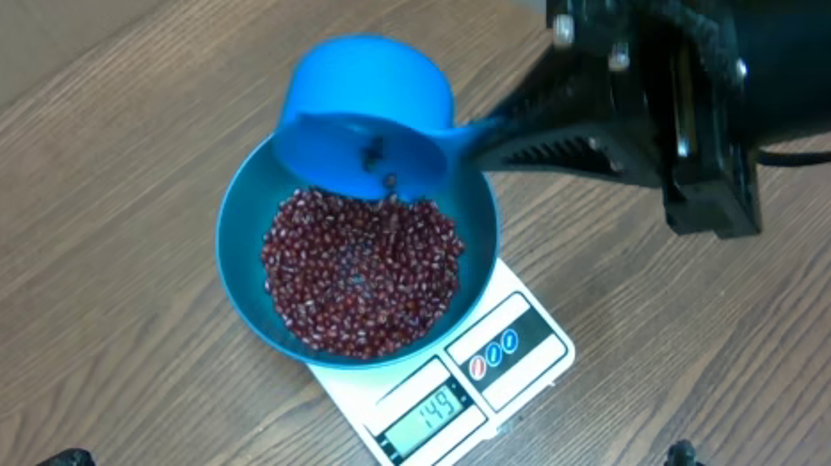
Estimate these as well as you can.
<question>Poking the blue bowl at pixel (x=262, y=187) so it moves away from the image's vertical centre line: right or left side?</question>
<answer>Right.</answer>
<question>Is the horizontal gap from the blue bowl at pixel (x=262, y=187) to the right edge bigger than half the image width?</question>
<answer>Yes.</answer>
